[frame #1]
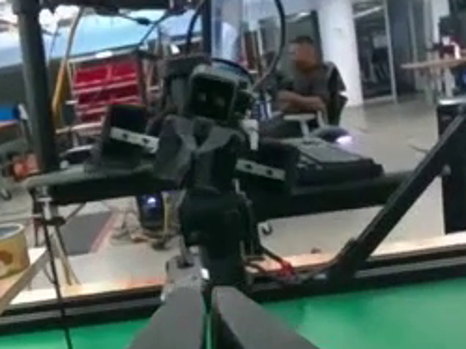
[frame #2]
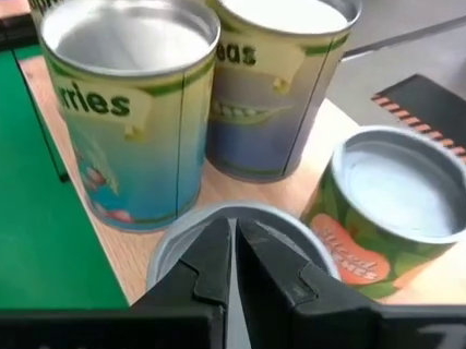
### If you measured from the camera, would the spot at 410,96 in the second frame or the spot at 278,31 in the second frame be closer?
The spot at 278,31 in the second frame

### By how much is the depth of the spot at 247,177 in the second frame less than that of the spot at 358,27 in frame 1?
468.7 cm

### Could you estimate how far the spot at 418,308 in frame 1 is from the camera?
68.5 cm

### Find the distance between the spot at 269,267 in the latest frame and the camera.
7.3 cm

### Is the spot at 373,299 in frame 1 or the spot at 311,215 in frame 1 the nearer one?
The spot at 373,299 in frame 1

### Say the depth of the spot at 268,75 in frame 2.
16.6 cm

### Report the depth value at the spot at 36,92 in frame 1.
119.6 cm

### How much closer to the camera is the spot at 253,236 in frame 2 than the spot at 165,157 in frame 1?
46.4 cm

